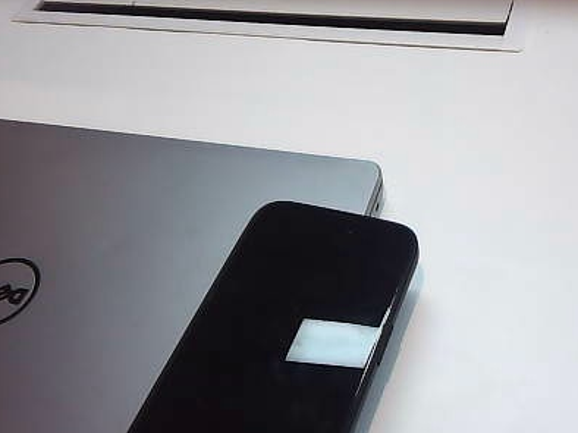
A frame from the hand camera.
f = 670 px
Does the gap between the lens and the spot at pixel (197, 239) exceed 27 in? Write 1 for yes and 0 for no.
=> 0
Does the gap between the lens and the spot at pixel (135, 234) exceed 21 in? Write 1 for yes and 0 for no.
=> 0
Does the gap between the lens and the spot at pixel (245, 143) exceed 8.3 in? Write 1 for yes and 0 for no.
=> 1
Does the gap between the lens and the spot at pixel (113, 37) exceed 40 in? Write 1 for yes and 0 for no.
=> 0
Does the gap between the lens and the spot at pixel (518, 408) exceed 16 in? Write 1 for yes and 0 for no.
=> 0
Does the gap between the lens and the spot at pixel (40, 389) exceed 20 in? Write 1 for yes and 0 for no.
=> 0
